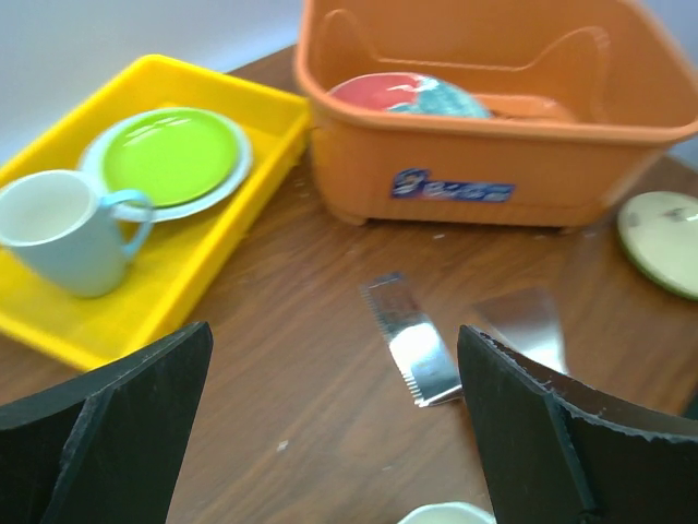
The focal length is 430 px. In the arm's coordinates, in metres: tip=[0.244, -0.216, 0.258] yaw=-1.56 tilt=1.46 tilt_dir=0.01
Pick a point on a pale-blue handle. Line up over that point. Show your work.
Pale-blue handle: at (127, 195)
Where the gripper would land: (329, 468)
Error right in the picture ≈ -0.183 m
Error up in the picture ≈ 0.195 m
Picture right, in the arm's axes = (cos(yaw), sin(yaw)) = (cos(-1.56), sin(-1.56)) = (0.011, -1.000)
Picture up, in the arm's axes = (-sin(yaw), cos(yaw)) = (1.000, 0.011)
Move = error right * picture right + error up * picture up = -0.183 * (0.011, -1.000) + 0.195 * (1.000, 0.011) = (0.193, 0.185) m
Goal = tip + move = (0.244, -0.216) + (0.193, 0.185) = (0.437, -0.031) m
Length of the move = sqrt(0.193^2 + 0.185^2) = 0.267 m
Lined up before moving (within 0.02 m)? 0.267 >= 0.02, so no
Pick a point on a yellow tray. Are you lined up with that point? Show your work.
Yellow tray: at (81, 332)
Where the gripper would land: (329, 468)
Error right in the picture ≈ -0.236 m
Error up in the picture ≈ 0.112 m
Picture right, in the arm's axes = (cos(yaw), sin(yaw)) = (cos(-1.56), sin(-1.56)) = (0.011, -1.000)
Picture up, in the arm's axes = (-sin(yaw), cos(yaw)) = (1.000, 0.011)
Move = error right * picture right + error up * picture up = -0.236 * (0.011, -1.000) + 0.112 * (1.000, 0.011) = (0.109, 0.237) m
Goal = tip + move = (0.244, -0.216) + (0.109, 0.237) = (0.353, 0.021) m
Length of the move = sqrt(0.109^2 + 0.237^2) = 0.261 m
Lined up (within 0.02 m)? 0.261 >= 0.02, so no
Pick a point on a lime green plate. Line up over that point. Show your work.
Lime green plate: at (176, 153)
Where the gripper would land: (329, 468)
Error right in the picture ≈ -0.185 m
Error up in the picture ≈ 0.314 m
Picture right, in the arm's axes = (cos(yaw), sin(yaw)) = (cos(-1.56), sin(-1.56)) = (0.011, -1.000)
Picture up, in the arm's axes = (-sin(yaw), cos(yaw)) = (1.000, 0.011)
Move = error right * picture right + error up * picture up = -0.185 * (0.011, -1.000) + 0.314 * (1.000, 0.011) = (0.312, 0.188) m
Goal = tip + move = (0.244, -0.216) + (0.312, 0.188) = (0.556, -0.028) m
Length of the move = sqrt(0.312^2 + 0.188^2) = 0.364 m
Lined up before moving (within 0.02 m)? 0.364 >= 0.02, so no
